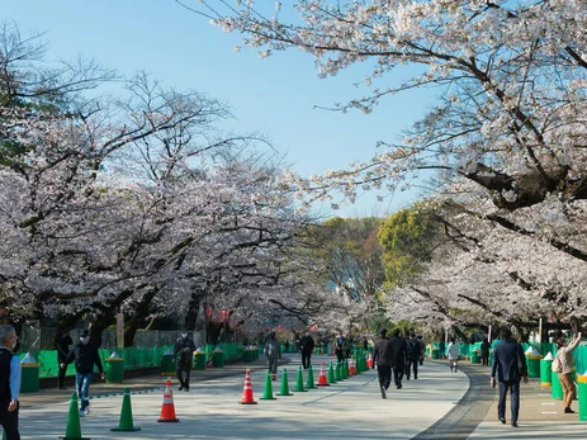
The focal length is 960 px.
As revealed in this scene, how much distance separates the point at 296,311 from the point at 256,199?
40120 mm

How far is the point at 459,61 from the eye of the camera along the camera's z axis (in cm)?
1256

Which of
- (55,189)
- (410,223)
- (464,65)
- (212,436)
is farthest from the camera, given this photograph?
(410,223)

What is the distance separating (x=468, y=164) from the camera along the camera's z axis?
12984 millimetres

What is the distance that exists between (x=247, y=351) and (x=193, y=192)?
25.5 metres

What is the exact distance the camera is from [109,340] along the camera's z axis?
3998 cm

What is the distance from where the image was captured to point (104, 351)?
113 ft

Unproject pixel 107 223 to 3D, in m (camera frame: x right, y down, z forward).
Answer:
(-6.24, 0.13, 32.41)

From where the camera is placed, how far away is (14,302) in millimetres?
30672

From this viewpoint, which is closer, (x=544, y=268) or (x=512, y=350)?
(x=512, y=350)

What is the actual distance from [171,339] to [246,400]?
25641mm

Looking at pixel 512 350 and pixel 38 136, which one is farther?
pixel 38 136

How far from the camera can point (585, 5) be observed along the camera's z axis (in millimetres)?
11228

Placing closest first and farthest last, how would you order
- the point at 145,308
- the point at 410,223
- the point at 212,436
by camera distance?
the point at 212,436
the point at 145,308
the point at 410,223

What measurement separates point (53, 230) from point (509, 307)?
26162 millimetres

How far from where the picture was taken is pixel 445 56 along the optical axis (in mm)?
12369

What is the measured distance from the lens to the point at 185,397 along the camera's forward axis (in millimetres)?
24348

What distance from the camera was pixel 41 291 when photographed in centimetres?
2960

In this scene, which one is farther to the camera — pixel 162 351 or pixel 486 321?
pixel 486 321

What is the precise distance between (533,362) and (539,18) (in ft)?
96.3

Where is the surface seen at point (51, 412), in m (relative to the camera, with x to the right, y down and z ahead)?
(-4.99, 3.97, 20.03)

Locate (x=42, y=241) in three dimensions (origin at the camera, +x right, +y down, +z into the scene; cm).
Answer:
(-779, 67, 3010)

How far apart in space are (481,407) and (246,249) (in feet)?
65.4
